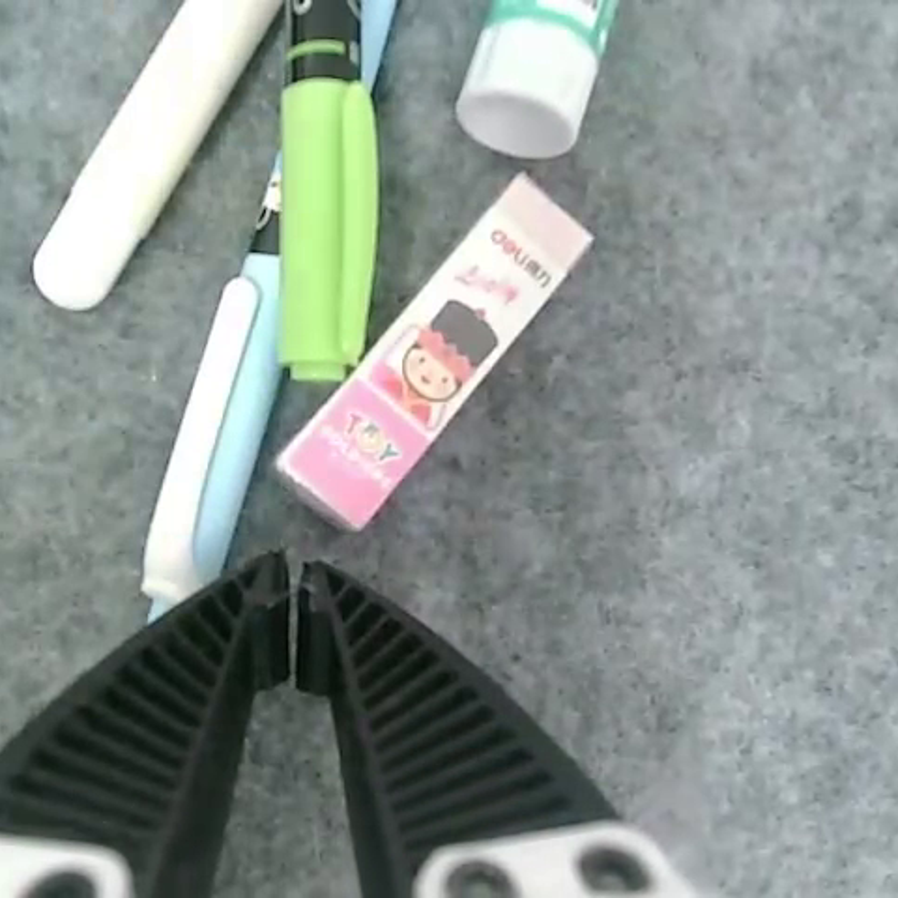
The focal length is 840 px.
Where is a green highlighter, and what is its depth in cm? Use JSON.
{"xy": [328, 208], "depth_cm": 11.5}
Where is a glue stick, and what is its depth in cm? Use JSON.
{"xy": [539, 77], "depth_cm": 12.6}
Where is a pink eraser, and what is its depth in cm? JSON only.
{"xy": [436, 358], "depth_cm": 12.4}
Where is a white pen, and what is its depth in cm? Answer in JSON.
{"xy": [146, 158], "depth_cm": 12.4}
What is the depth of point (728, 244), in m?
0.15
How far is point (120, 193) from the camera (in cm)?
12.3
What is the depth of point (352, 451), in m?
0.12
